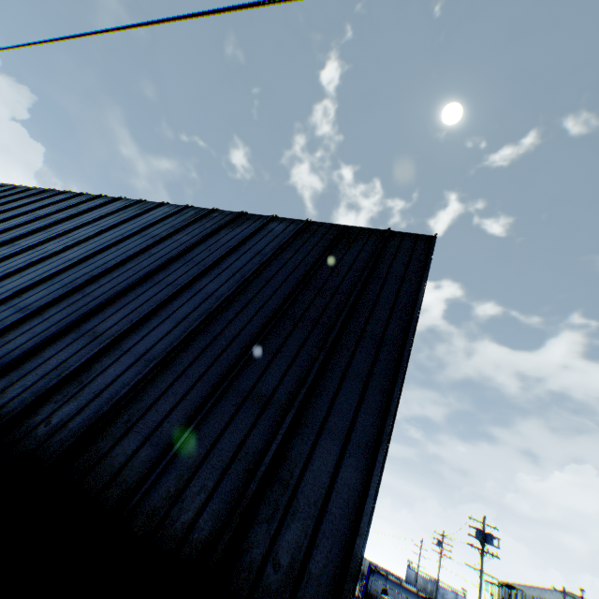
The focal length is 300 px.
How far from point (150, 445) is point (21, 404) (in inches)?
111

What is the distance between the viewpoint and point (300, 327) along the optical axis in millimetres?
6504

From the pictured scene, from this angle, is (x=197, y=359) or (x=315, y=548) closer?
(x=315, y=548)

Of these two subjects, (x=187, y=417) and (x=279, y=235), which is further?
(x=279, y=235)

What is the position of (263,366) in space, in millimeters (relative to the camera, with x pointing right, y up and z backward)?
(-686, -1273, -5699)

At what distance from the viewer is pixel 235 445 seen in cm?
452

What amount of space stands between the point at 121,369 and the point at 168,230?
22.2 ft

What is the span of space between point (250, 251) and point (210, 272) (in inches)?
60.6

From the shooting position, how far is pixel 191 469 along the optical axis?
4277 millimetres

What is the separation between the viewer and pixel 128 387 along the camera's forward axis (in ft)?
17.6

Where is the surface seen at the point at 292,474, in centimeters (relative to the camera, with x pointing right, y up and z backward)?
(-10, -241, -414)

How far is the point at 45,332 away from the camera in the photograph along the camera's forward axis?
693 centimetres

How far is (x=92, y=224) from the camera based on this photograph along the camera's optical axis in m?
12.3

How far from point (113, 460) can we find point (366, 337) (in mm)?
4742

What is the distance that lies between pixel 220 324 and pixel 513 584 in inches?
2891

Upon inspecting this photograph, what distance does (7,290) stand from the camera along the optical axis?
8.54 metres

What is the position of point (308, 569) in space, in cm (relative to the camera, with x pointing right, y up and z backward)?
(10, -301, -334)

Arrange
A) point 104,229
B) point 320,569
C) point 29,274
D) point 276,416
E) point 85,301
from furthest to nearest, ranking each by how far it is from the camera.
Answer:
point 104,229 > point 29,274 > point 85,301 > point 276,416 > point 320,569

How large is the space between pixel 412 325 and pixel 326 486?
351cm

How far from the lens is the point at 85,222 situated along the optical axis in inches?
479

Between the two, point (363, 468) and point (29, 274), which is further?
point (29, 274)

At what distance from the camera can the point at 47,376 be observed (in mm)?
5855

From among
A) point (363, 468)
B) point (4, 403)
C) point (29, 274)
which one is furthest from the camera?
point (29, 274)
